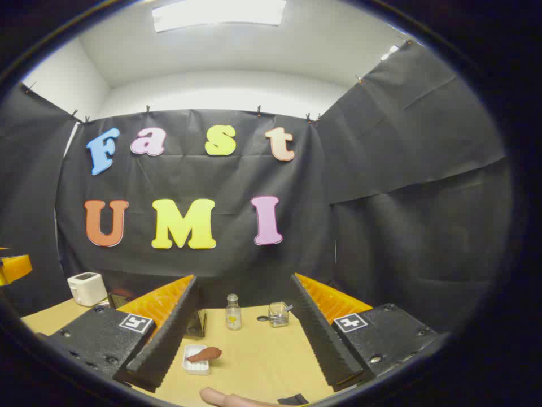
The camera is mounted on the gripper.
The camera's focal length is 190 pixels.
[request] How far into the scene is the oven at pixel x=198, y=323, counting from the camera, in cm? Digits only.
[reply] 44.5
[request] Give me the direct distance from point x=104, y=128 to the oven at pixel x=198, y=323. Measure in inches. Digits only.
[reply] 56.4
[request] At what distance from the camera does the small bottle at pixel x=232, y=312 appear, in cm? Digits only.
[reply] 55.2
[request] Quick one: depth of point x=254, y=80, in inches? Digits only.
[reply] 63.4
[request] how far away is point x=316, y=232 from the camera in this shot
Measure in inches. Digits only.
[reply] 41.7
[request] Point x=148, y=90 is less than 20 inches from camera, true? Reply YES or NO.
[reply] NO
